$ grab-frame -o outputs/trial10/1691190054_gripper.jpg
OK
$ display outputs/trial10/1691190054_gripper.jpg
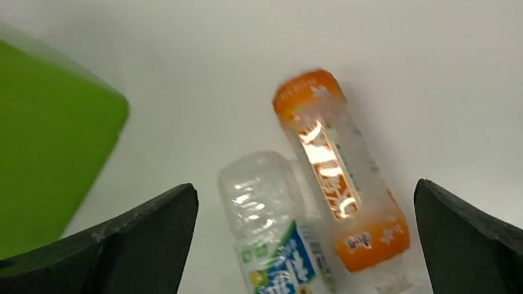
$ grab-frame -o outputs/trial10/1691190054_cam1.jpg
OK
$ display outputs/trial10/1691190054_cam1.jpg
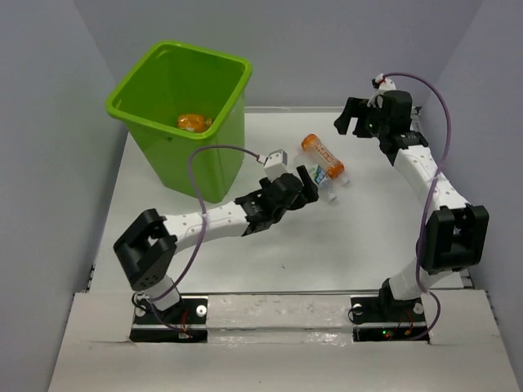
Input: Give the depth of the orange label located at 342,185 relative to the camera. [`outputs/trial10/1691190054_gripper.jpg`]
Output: I'd estimate 32.2 cm.
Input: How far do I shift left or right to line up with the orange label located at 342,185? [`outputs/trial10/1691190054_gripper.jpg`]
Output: 2.5 cm right, roughly.
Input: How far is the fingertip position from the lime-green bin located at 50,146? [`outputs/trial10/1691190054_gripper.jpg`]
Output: 34.5 cm from the fingertips.
